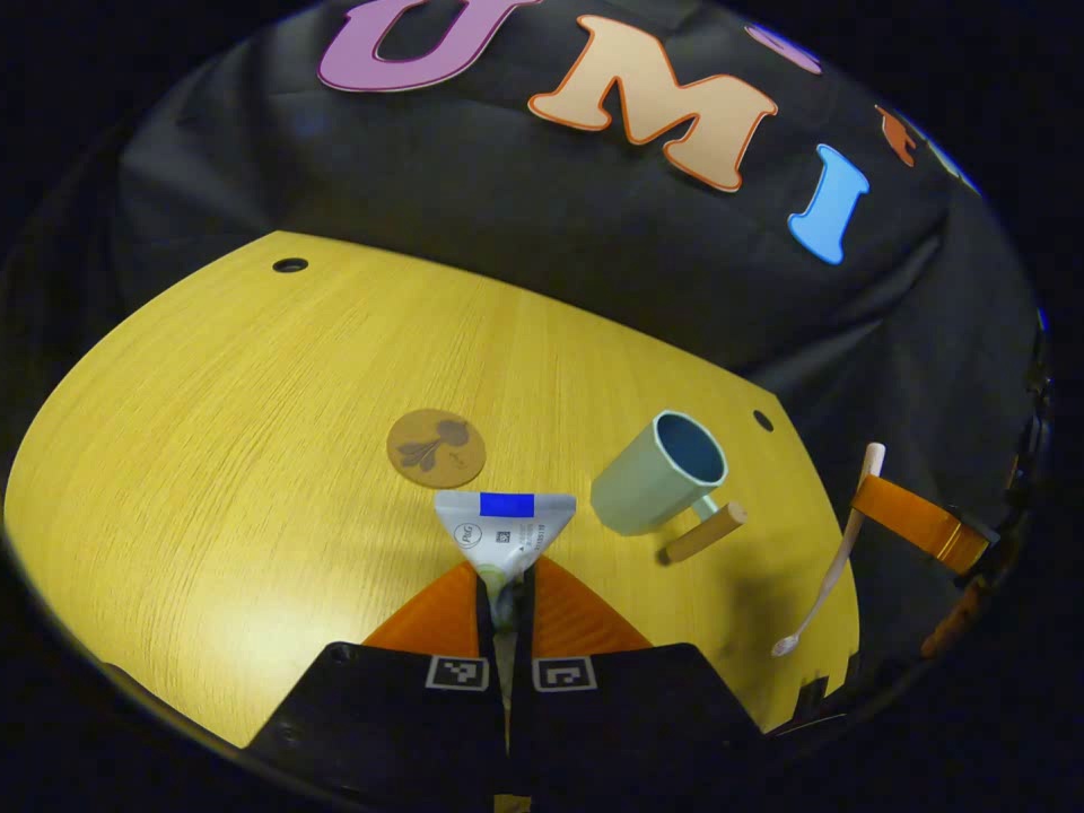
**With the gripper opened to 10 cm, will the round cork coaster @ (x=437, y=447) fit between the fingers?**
Yes.

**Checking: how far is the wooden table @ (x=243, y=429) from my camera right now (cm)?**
22.9 cm.

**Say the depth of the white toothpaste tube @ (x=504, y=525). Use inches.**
5.0 in.

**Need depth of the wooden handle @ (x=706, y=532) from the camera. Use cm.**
22.4 cm.

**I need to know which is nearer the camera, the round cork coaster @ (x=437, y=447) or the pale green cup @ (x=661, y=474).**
The pale green cup.

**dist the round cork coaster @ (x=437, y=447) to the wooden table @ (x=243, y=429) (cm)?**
16.4 cm.

